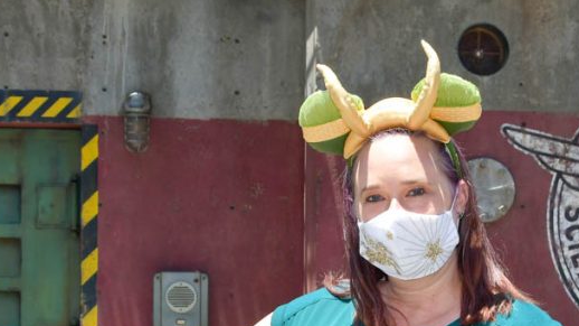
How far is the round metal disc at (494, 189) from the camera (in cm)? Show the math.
Edges: (481, 156), (498, 220)
Physical size ≈ 33.7 cm
Size in the image = √((498 − 481)² + (220 − 156)²) = 66 px
Focal length ≈ 1400 px
Depth = focal length × physical size / size in the image = 1400 × 33.7 / 66 = 714.8 cm
